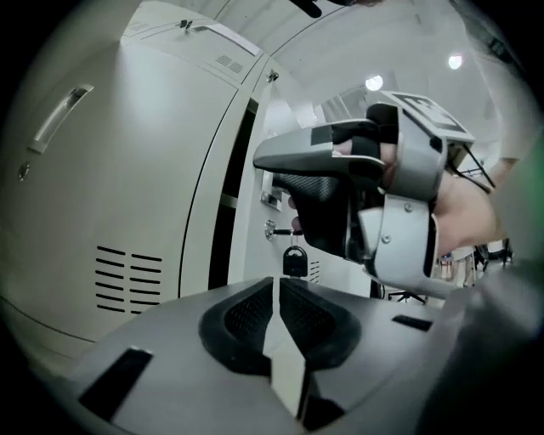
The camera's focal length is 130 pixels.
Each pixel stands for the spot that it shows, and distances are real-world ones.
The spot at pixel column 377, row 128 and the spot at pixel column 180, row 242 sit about 20.9 cm from each other.
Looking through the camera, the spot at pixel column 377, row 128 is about 7.7 cm away.
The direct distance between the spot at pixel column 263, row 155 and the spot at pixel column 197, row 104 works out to 14.4 cm.
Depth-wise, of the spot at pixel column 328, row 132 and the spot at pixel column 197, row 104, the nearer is the spot at pixel column 328, row 132.
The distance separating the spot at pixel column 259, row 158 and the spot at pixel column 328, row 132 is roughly 6.7 cm.
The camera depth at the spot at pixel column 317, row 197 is 12.4 cm.
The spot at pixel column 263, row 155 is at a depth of 11.8 cm.
